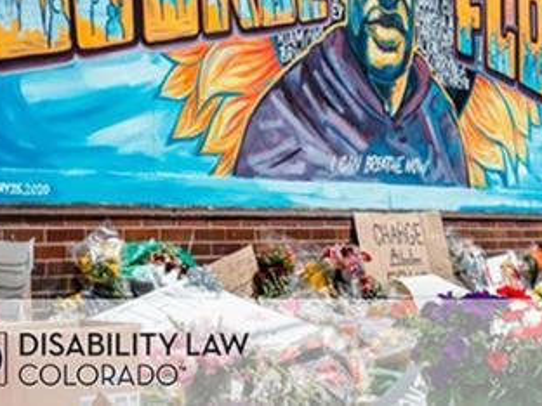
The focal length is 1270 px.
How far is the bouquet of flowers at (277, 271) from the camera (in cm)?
738.3
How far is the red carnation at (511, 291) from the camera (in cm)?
535.9
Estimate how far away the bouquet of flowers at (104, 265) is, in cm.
621.5
